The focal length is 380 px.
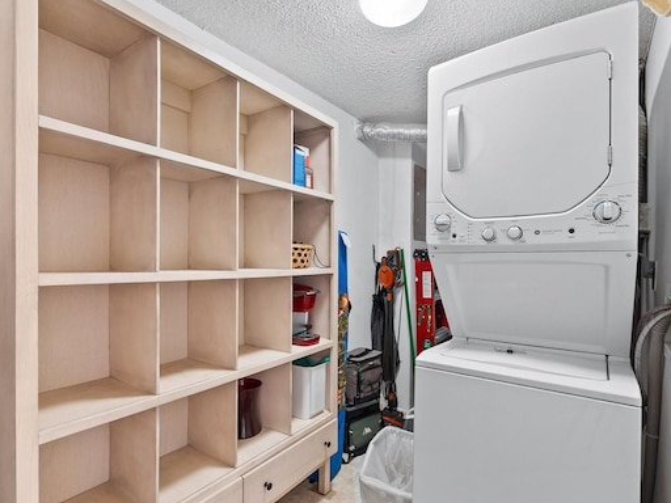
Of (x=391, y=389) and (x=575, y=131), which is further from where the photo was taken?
(x=391, y=389)

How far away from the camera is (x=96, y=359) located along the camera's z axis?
1486mm

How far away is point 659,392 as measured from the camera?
4.13 ft

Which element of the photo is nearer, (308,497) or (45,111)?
(45,111)

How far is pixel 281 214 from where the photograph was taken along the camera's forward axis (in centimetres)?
192

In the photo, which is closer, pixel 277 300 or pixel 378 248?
pixel 277 300

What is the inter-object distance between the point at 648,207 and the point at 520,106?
553mm

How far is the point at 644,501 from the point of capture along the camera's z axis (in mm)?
1294

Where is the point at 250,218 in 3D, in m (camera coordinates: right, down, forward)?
(-0.45, -0.18, 2.03)

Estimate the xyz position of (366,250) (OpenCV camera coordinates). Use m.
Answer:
(0.26, -0.01, 3.21)

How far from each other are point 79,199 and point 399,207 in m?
2.47

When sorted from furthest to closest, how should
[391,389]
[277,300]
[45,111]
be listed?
1. [391,389]
2. [277,300]
3. [45,111]

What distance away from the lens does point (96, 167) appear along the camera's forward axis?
1482 mm

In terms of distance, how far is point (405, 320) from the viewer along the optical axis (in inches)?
131

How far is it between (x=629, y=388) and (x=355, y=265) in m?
2.14

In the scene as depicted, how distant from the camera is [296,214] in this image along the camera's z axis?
230 centimetres

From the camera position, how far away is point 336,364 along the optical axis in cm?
218

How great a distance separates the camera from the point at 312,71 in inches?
92.1

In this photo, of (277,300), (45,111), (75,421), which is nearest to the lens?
(75,421)

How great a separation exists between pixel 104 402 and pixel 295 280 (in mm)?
1171

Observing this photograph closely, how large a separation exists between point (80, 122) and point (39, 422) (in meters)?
1.04

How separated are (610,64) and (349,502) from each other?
2321 millimetres

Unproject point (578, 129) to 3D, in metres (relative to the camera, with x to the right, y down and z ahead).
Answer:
(0.79, -0.40, 1.21)
